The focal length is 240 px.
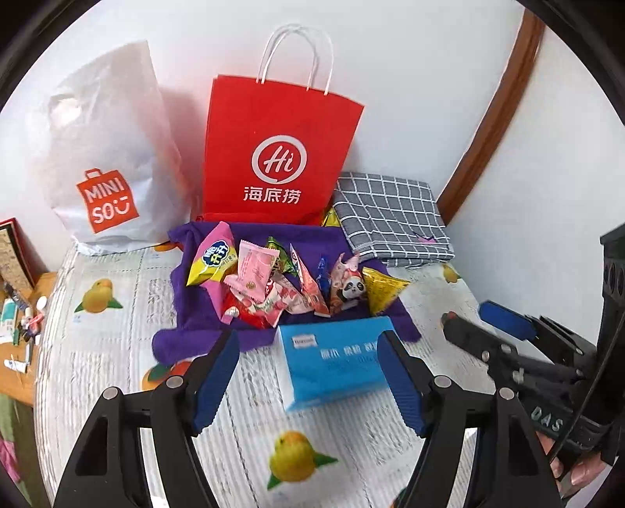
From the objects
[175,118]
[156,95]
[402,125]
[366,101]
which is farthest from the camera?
[402,125]

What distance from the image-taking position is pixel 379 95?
381mm

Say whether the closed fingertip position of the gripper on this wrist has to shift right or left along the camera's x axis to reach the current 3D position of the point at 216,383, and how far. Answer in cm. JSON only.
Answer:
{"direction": "left", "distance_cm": 3.6}

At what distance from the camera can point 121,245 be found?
1.040ft

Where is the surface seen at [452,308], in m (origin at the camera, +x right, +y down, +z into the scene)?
(0.317, 0.081, 0.454)

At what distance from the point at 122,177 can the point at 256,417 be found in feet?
1.140

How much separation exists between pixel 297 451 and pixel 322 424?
0.157ft

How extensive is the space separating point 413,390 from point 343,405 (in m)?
0.235

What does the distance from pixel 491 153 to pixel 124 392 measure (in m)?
0.956

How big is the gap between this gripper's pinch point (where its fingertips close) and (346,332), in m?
0.157

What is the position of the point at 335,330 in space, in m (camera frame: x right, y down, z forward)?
(0.032, 0.069, 0.275)

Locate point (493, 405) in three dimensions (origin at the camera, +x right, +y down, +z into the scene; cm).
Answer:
(6.9, 5.0, 5.9)

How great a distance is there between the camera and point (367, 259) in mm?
426

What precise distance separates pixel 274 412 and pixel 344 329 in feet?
0.432

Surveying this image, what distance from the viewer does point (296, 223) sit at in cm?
44.7

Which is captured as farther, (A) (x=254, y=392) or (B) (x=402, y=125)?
(B) (x=402, y=125)

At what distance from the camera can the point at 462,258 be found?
66.8 centimetres

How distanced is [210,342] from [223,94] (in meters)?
0.309

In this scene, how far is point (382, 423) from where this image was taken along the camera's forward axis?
0.261 m

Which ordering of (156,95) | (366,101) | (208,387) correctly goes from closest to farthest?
(208,387) < (156,95) < (366,101)

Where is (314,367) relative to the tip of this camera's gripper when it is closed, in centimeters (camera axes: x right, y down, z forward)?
(0.7, 6.5, 10.6)

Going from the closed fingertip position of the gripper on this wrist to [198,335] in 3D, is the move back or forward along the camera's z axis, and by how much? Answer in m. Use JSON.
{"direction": "forward", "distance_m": 0.116}

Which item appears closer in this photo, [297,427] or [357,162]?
[297,427]

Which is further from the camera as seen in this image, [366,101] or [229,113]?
[366,101]

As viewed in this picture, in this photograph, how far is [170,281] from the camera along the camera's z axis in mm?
319

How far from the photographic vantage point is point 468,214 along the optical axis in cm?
62.5

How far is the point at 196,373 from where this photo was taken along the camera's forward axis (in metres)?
0.077
